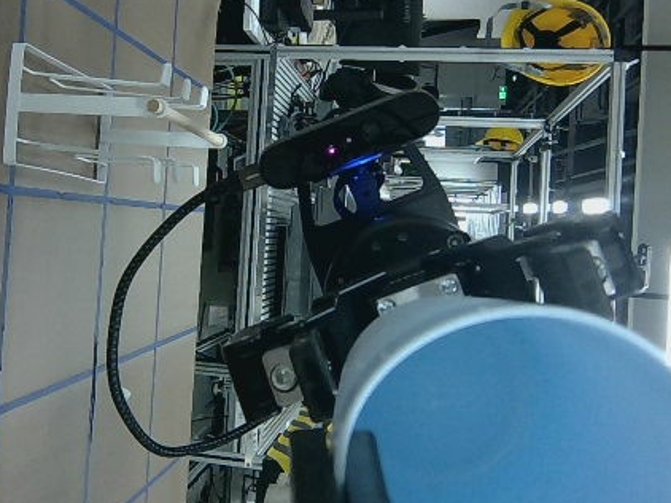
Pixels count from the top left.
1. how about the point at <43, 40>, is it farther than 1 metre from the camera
Nope
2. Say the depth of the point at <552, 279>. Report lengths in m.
0.245 metres
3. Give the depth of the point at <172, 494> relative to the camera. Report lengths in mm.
1403 millimetres
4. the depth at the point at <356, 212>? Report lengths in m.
0.333 metres
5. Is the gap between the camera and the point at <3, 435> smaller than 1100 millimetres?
Yep
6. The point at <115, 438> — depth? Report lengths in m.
1.111 metres
